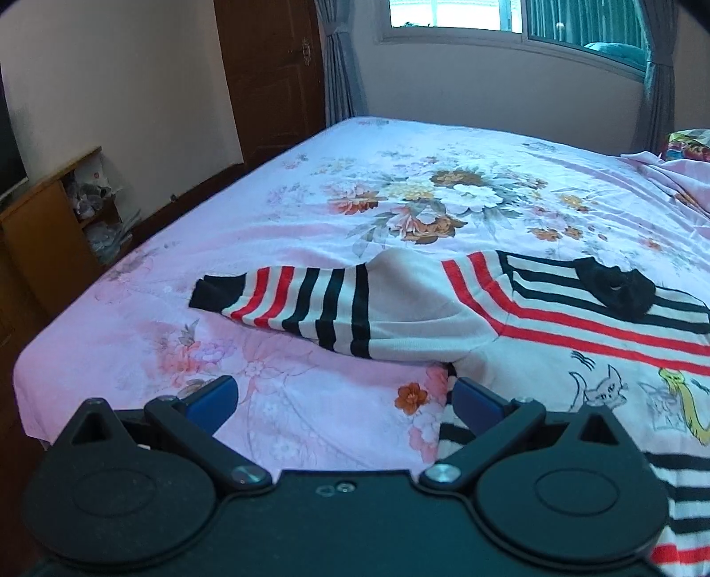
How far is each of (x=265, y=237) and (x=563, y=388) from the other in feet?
1.62

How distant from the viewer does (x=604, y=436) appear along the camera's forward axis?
0.07 metres

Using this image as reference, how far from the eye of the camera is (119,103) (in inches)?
56.43

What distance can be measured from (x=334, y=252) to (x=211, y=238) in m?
0.24

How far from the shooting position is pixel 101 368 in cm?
34.6

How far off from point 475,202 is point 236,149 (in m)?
2.46

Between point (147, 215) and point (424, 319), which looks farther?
point (147, 215)

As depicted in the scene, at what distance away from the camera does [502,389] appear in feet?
0.90

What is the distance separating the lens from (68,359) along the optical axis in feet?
1.18

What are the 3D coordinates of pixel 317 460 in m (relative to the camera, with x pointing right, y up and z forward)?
(-0.024, -0.134, 0.254)

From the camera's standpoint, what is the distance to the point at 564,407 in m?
0.25

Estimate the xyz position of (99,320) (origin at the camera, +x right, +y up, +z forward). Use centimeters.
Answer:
(-39.3, -3.1, 41.9)

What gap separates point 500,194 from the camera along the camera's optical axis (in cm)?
59.8

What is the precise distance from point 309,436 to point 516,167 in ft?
2.62

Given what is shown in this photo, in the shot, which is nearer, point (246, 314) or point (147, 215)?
point (246, 314)

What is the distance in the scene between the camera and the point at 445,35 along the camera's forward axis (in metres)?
1.37

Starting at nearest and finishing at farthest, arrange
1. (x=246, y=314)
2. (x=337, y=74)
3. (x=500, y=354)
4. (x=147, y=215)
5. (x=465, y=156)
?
(x=500, y=354) < (x=246, y=314) < (x=465, y=156) < (x=337, y=74) < (x=147, y=215)

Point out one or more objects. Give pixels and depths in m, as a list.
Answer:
- floral bedsheet (444,199): 0.590 m
